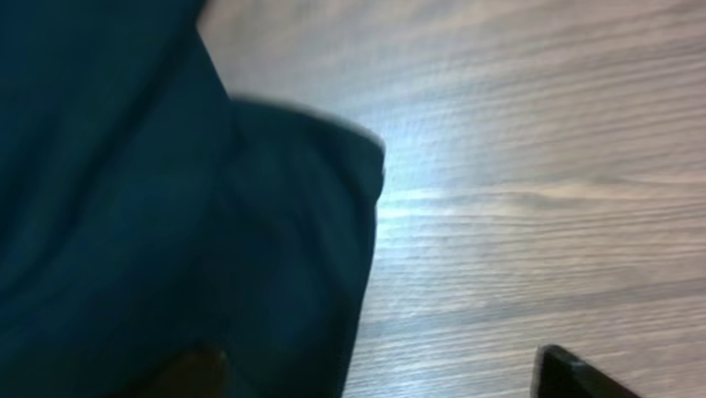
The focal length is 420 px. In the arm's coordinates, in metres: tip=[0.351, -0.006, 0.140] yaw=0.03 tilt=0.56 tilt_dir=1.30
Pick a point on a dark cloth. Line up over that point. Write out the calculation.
Dark cloth: at (169, 202)
Where the gripper would land: (330, 290)
Gap right in the image ≈ -0.085 m
Gap up in the image ≈ 0.046 m
Image right, in the arm's axes = (cos(yaw), sin(yaw)) = (cos(0.03), sin(0.03)) = (1.000, 0.030)
Image up, in the arm's axes = (-sin(yaw), cos(yaw)) = (-0.030, 1.000)
Move = gap right × image right + gap up × image up = -0.085 × (1.000, 0.030) + 0.046 × (-0.030, 1.000) = (-0.086, 0.043) m
Goal = tip + move = (0.351, -0.006) + (-0.086, 0.043) = (0.265, 0.037) m
Distance to move = √((-0.086)² + 0.043²) = 0.096 m
Lined up already (within 0.02 m)? 0.096 ≥ 0.02, so no
